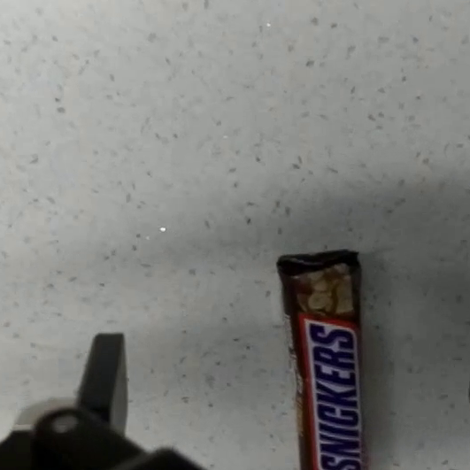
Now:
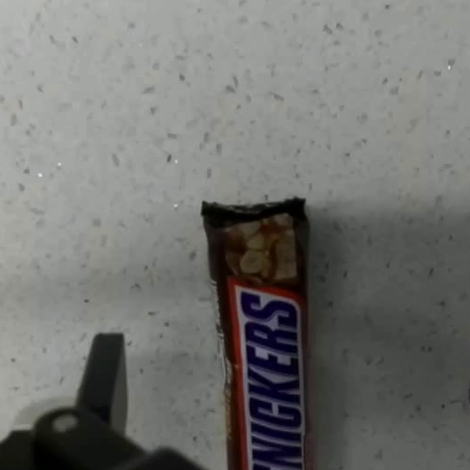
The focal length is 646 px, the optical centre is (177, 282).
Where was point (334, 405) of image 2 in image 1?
[383, 406]
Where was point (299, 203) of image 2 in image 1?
[354, 254]
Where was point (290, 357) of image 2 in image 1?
[349, 372]
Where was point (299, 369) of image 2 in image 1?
[356, 381]
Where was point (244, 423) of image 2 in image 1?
[314, 423]
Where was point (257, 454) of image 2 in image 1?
[324, 447]
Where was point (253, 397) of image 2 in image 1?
[320, 404]
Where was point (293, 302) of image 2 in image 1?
[350, 330]
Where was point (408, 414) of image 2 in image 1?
[444, 411]
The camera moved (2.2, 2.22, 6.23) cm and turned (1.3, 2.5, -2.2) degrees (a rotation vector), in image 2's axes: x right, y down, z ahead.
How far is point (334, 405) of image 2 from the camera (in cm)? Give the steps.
Same point in image 1: (383, 406)
Lens distortion: small
With the camera's turn undone = (383, 406) rotated by (-1.3, -2.5, 2.2) degrees = (348, 427)
Disparity in y = 427 - 405 = 22 px
Pixels from centre = 427 - 282 = 145 px
Depth = (focal length × move down - pixels from centre × move ahead) / disparity = (646 × 2.22 - 145 × 6.23) / 22 = (1434.12 - 903.35) / 22 = 530.77 / 22 = 24.1 cm
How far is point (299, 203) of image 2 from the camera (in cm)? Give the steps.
Same point in image 1: (354, 254)
Lens distortion: small
With the camera's turn undone = (354, 254) rotated by (-1.3, -2.5, 2.2) degrees = (325, 275)
Disparity in y = 275 - 203 = 72 px
Pixels from centre = 275 - 282 = -7 px
Depth = (focal length × move down - pixels from centre × move ahead) / disparity = (646 × 2.22 - (-7) × 6.23) / 72 = (1434.12 - (-43.61)) / 72 = 1477.73 / 72 = 20.5 cm
